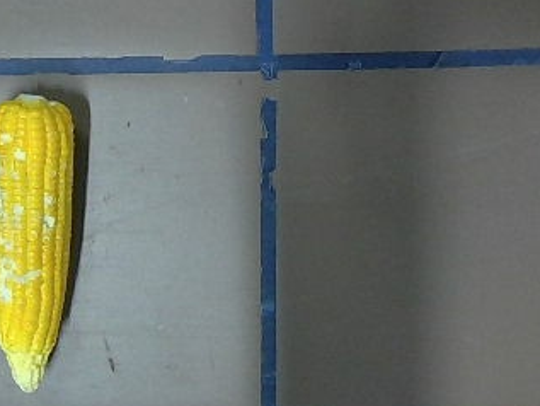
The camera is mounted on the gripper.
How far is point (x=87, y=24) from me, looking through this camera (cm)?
I'd estimate 45.6 cm.
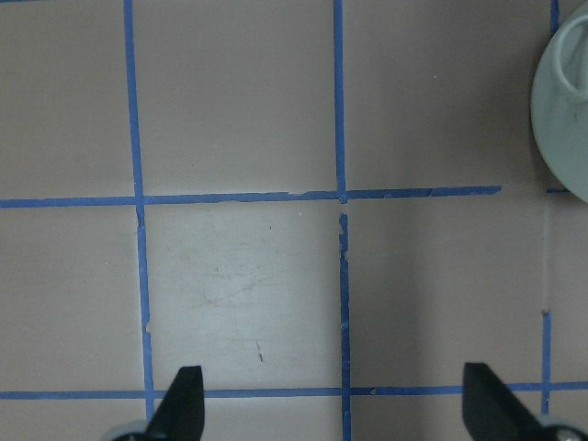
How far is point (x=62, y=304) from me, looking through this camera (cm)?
I'd estimate 50.9 cm.
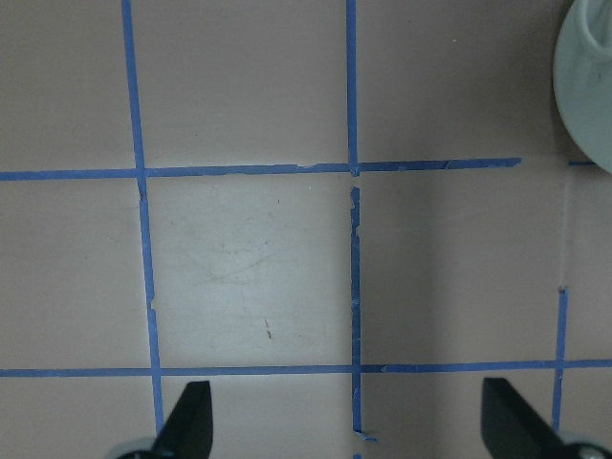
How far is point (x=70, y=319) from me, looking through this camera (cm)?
I'd estimate 52.0 cm.
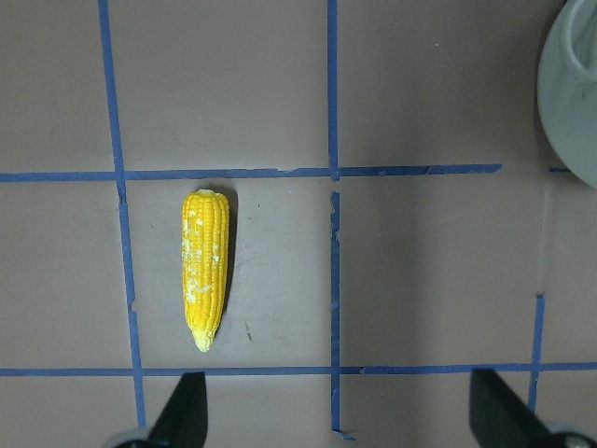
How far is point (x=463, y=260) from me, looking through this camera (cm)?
I'd estimate 49.2 cm.
